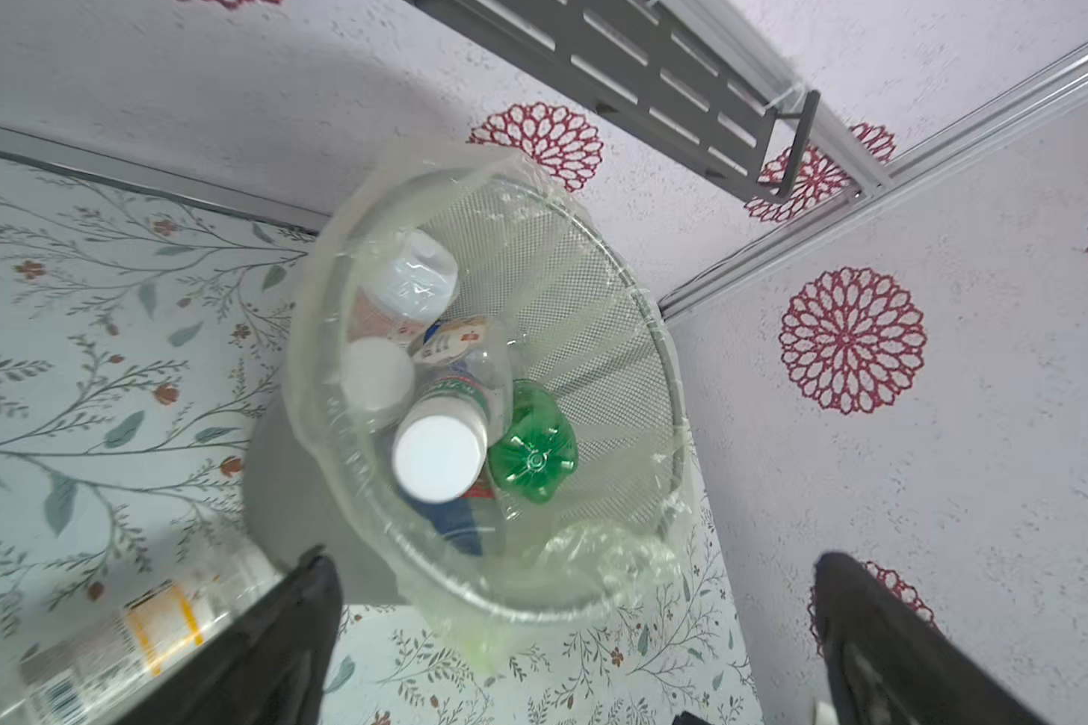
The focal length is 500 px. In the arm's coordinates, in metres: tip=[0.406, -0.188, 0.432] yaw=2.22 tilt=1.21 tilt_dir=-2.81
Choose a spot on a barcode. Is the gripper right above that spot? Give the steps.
Barcode: pixel (60, 705)
Spot straight below the gripper: (186, 664)
Offset right in the image ≈ -0.060 m
Offset up in the image ≈ -0.021 m
Image right, in the arm's axes = (cos(yaw), sin(yaw)) = (cos(2.22), sin(2.22)) = (-0.605, 0.797)
Image up, in the arm's axes = (-sin(yaw), cos(yaw)) = (-0.797, -0.605)
Move = offset right * image right + offset up * image up = -0.060 * (-0.605, 0.797) + (-0.021) * (-0.797, -0.605) = (0.053, -0.035) m
New position = tip + move = (0.406, -0.188) + (0.053, -0.035) = (0.459, -0.223) m
Distance to move = sqrt(0.053^2 + (-0.035)^2) = 0.064 m
Lined up (within 0.02 m)? 0.064 >= 0.02, so no
